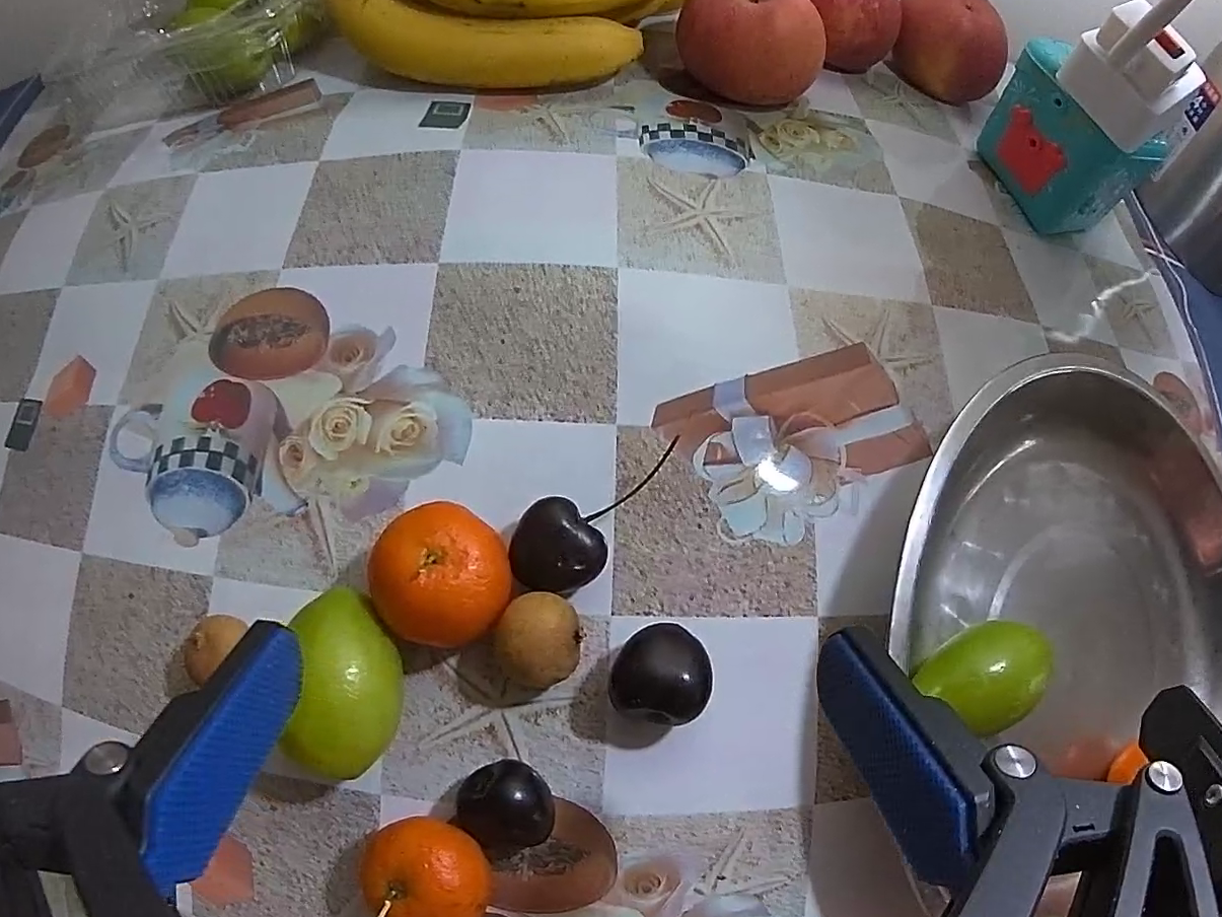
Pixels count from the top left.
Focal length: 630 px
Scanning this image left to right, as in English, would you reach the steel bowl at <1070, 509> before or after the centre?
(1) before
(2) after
2
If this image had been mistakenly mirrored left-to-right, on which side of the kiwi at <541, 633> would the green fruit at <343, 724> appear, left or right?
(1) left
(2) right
2
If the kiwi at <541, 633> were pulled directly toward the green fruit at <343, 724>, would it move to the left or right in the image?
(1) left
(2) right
1
